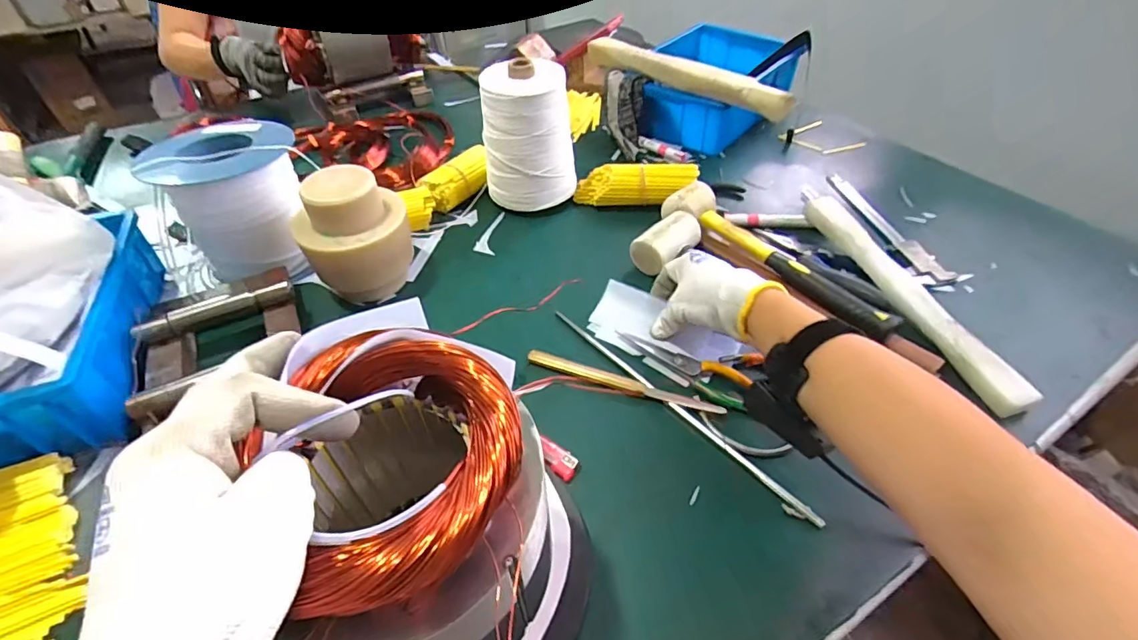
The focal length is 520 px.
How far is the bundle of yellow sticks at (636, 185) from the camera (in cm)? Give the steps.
Opposite edges: (578, 182), (697, 179)
Real size: about 15.2 cm
Apparent size = sqrt((697 - 578)^2 + (182 - 179)^2) = 119 px
Depth = focal length * real size / apparent size = 520 * 15.2 / 119 = 66.4 cm
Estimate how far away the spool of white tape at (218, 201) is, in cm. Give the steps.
Opposite edges: (131, 174), (297, 174)
Real size: about 18.4 cm
Apparent size = 297 - 131 = 166 px
Depth = focal length * real size / apparent size = 520 * 18.4 / 166 = 57.6 cm
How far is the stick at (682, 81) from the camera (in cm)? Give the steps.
Opposite edges: (588, 43), (793, 109)
Real size: about 30.1 cm
Apparent size = sqrt((793 - 588)^2 + (109 - 43)^2) = 215 px
Depth = focal length * real size / apparent size = 520 * 30.1 / 215 = 72.8 cm
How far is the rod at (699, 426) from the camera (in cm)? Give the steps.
Opposite edges: (555, 314), (823, 528)
Real size: about 30.6 cm
Apparent size = sqrt((823 - 555)^2 + (528 - 314)^2) = 343 px
Depth = focal length * real size / apparent size = 520 * 30.6 / 343 = 46.4 cm
